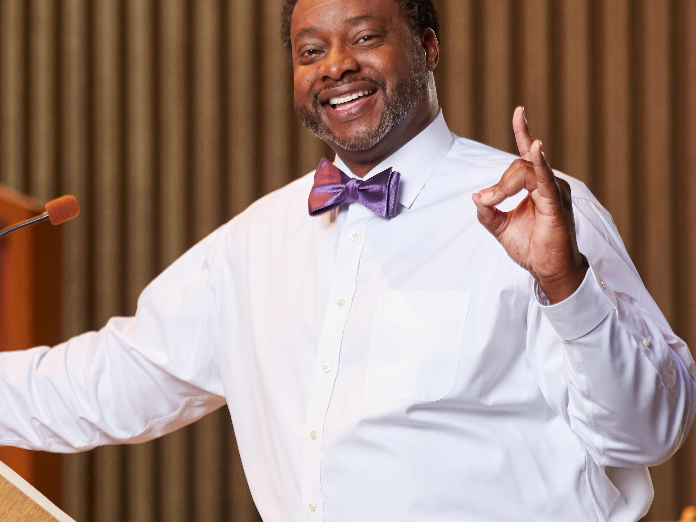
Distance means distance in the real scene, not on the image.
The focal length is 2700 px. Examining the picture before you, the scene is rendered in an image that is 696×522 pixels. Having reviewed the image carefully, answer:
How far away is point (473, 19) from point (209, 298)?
6.70m

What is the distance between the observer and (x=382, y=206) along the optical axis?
3.82 m

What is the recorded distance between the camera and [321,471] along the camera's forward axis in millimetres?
3563

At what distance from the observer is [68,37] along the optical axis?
37.7 feet

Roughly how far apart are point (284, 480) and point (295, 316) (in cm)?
27

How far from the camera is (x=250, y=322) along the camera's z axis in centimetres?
400

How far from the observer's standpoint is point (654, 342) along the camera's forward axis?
3.17 meters

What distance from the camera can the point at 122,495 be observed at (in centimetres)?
1112

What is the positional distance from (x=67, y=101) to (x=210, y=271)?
7338 mm

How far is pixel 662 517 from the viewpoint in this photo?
1014 centimetres

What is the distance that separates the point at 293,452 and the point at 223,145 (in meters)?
7.62

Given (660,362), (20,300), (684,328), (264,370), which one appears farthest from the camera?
(684,328)

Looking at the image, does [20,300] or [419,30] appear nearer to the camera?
[419,30]

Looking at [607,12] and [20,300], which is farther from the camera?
[607,12]

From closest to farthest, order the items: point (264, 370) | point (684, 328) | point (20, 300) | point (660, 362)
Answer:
point (660, 362) → point (264, 370) → point (20, 300) → point (684, 328)

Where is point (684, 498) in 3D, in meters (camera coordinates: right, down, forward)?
(1.26, 0.89, 10.17)

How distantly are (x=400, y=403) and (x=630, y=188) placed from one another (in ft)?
23.1

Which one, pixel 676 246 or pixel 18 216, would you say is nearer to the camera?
pixel 18 216

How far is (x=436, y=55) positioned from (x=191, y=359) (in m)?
0.62

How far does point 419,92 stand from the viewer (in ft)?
13.2

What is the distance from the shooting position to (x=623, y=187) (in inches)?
409

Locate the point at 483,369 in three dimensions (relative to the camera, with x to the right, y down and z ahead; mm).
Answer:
(172, 139, 3439)

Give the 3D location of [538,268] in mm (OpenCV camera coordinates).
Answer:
(215, 8, 3057)
